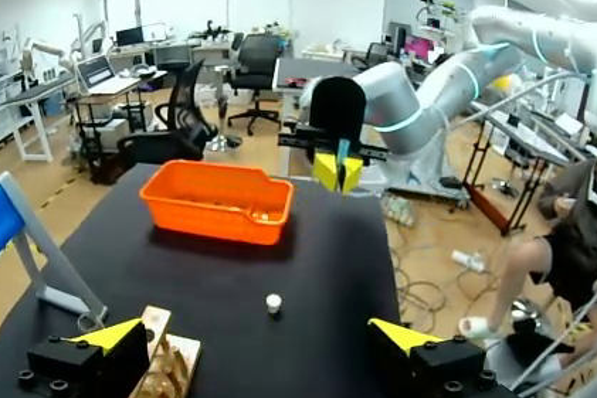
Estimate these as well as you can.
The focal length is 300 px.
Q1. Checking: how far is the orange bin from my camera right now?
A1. 55.2 centimeters or so.

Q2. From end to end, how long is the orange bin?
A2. Approximately 32.3 centimeters.

